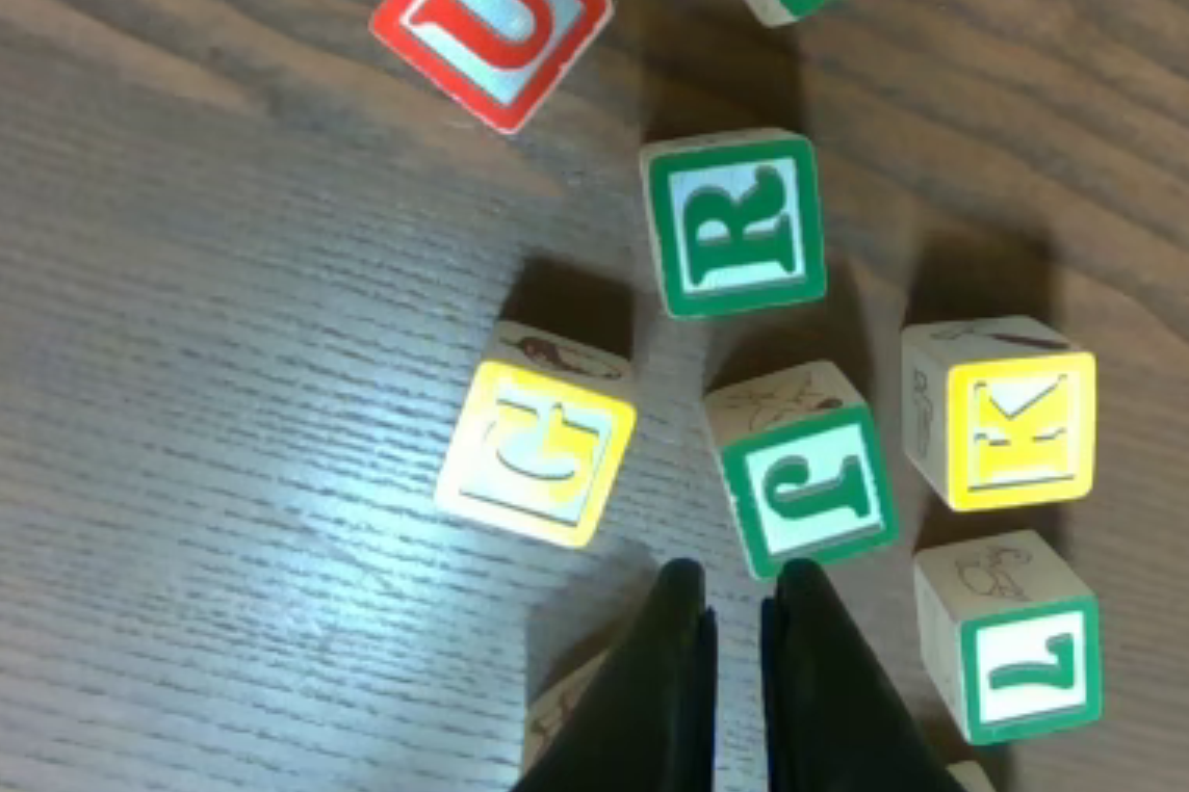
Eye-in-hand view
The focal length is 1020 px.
Which would be the incorrect pick if the instruction was 'take the one on the left in this view', the green block at (x=734, y=185) or the yellow block at (x=1018, y=400)? The yellow block.
To spot the yellow block at (x=1018, y=400) near the end of an edge-to-edge sweep of the photo, should the sweep begin at the right or left edge? Left.
